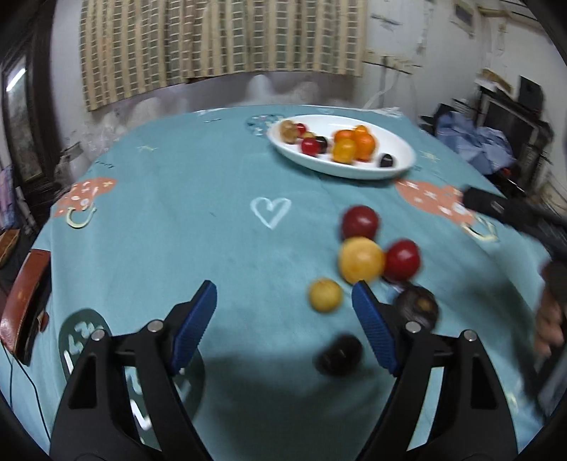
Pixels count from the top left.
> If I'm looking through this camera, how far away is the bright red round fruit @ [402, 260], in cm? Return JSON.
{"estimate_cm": 15.8}
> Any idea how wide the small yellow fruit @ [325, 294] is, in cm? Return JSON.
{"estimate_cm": 2.6}
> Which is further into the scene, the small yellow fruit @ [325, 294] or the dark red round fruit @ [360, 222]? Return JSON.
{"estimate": "dark red round fruit"}
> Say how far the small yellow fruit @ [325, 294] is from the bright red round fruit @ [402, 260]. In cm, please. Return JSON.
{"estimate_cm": 7.0}
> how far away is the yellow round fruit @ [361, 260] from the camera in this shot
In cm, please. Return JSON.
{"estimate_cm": 15.9}
